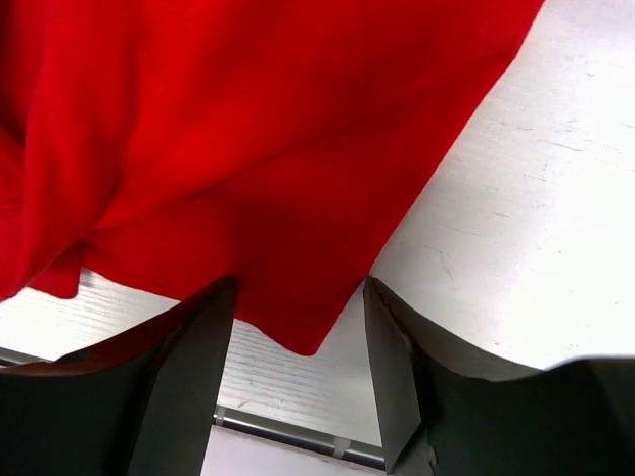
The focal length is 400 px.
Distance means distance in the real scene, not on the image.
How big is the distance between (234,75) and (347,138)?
0.035 meters

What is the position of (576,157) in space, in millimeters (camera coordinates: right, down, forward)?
(74, -23, 113)

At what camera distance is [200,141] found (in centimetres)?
11.8

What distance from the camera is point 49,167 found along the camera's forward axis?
4.09 inches

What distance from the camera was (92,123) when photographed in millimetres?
107

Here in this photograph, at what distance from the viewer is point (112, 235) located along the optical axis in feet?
0.465

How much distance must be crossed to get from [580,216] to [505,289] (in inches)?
1.35

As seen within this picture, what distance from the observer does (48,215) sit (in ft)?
0.348

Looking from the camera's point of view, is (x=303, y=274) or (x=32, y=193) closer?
(x=32, y=193)

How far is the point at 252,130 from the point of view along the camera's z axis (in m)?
0.115

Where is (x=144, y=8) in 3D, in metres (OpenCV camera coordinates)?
(-0.045, -0.059, 0.103)

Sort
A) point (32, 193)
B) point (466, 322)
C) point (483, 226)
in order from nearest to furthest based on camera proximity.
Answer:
point (32, 193) → point (483, 226) → point (466, 322)

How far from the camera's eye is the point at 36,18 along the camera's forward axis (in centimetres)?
11.0

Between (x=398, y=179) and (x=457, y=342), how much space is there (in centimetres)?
5.2

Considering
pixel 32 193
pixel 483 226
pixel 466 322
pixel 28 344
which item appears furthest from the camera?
pixel 28 344

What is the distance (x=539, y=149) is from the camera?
0.373 ft

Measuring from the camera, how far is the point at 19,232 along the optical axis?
0.356ft

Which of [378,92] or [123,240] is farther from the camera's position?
[123,240]

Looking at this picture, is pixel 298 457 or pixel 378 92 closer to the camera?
pixel 378 92

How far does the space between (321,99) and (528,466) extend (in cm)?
9.2

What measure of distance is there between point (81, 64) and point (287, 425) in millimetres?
178

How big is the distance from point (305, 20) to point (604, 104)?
0.267ft

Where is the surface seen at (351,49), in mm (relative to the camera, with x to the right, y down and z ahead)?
(9, -48, 102)
